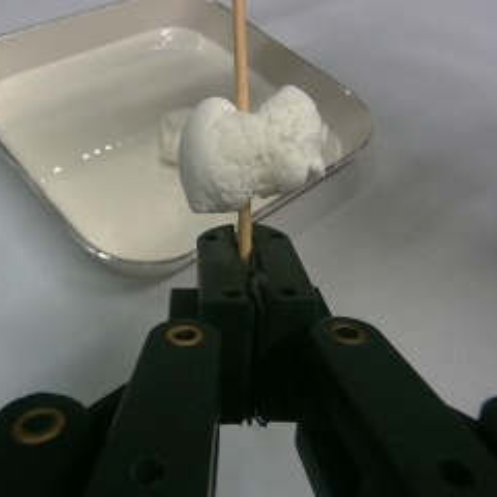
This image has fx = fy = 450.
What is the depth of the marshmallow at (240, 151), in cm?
9.7
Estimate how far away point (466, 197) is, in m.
0.21
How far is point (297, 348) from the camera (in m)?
0.08
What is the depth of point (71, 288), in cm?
15.9
